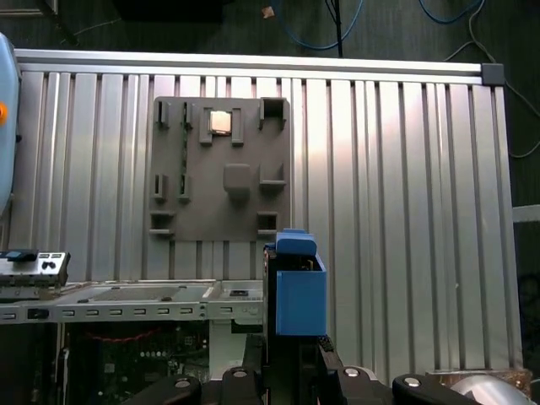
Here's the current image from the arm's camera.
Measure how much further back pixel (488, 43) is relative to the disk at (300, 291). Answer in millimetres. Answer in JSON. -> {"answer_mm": 1330}
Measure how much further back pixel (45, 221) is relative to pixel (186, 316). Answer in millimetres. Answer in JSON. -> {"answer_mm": 164}
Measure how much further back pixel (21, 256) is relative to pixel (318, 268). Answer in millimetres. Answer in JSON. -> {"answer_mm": 201}
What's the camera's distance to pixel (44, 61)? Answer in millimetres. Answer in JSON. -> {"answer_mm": 503}
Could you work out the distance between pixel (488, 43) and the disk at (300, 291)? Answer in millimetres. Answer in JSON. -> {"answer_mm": 1806}
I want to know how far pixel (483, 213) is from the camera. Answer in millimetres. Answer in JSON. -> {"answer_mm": 523}
